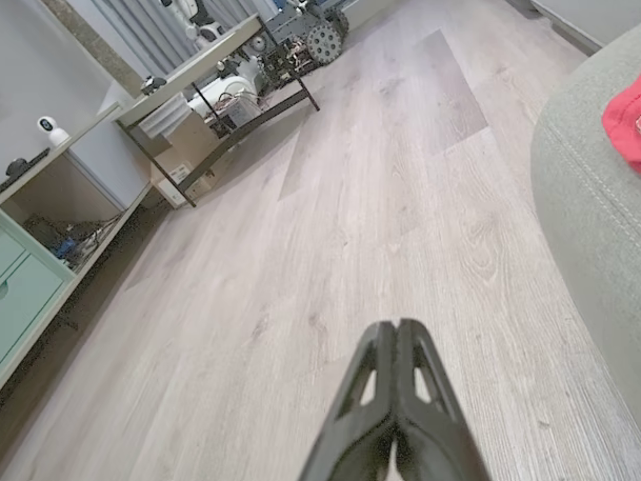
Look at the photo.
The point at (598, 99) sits 0.40 metres from the camera.
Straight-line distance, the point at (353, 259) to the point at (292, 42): 2.38 metres.
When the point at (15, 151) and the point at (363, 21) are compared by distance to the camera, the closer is the point at (15, 151).
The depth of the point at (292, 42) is 3.21 metres.
